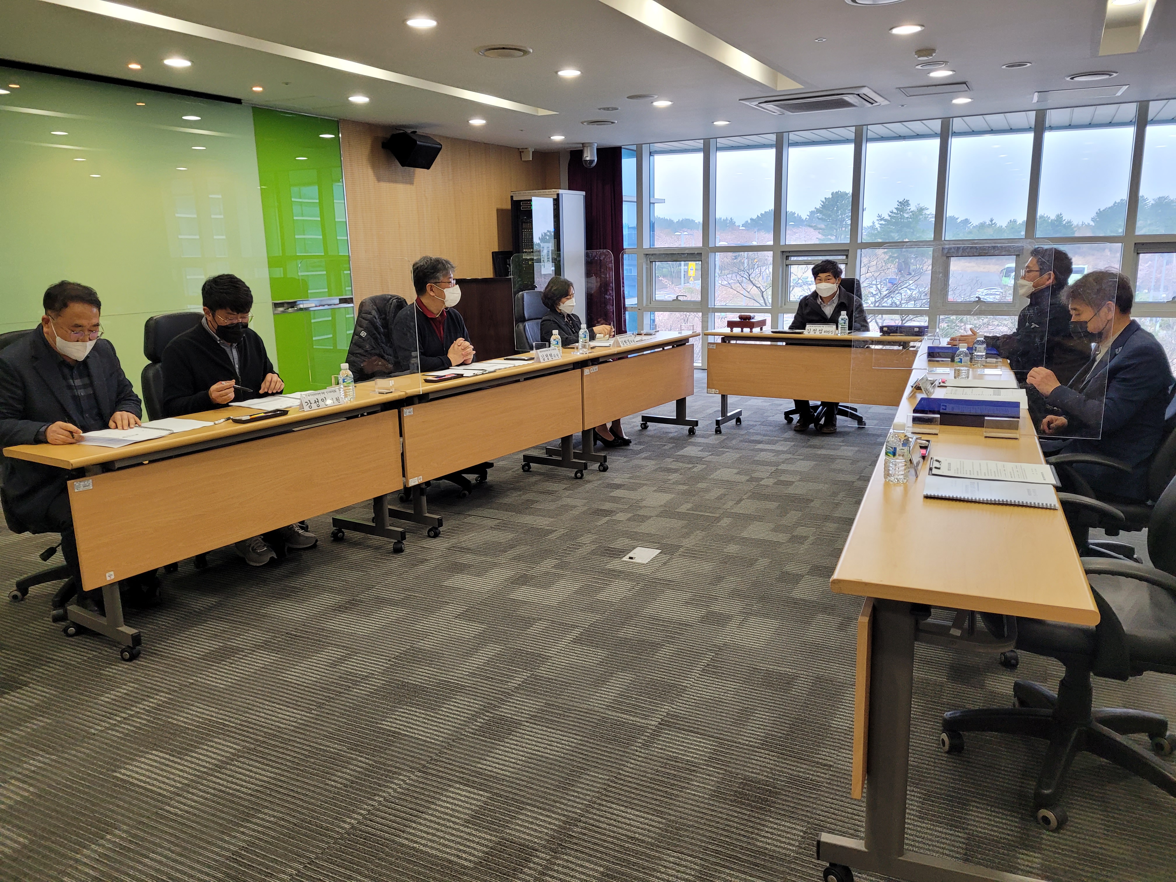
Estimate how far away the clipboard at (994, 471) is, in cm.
238.8
